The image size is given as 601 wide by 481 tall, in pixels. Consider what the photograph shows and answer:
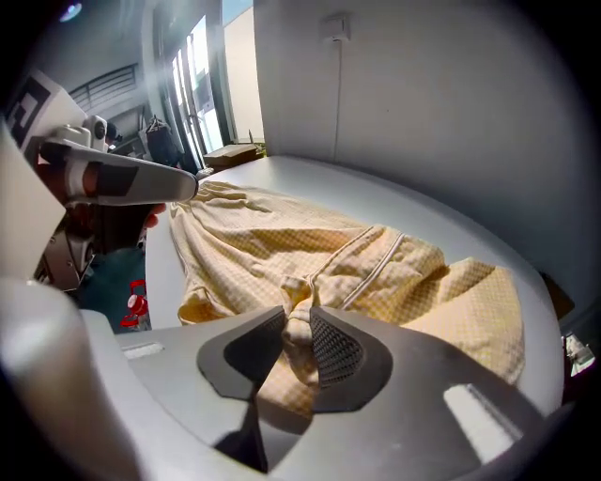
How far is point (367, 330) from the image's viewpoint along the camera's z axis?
0.063m

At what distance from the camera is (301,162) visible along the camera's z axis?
1.723ft

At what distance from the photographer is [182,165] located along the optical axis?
2374mm

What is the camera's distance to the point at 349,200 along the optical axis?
304 millimetres

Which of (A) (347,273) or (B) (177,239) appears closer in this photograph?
(A) (347,273)

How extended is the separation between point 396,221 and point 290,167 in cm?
39.8

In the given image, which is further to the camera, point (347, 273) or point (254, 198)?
point (254, 198)

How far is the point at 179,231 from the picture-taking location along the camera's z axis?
22.8 centimetres

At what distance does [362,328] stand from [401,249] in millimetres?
117

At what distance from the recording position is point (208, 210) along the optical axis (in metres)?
0.270

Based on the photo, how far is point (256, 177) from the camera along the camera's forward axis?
43.7cm

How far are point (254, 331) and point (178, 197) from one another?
0.122m

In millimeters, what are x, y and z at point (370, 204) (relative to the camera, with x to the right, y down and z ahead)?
(157, -74, 290)

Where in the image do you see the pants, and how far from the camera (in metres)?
(281, 245), 0.193 metres

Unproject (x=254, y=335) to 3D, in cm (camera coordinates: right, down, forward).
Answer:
(-2.5, 5.5, 6.8)

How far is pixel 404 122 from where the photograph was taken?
298 mm

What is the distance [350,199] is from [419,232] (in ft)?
0.520
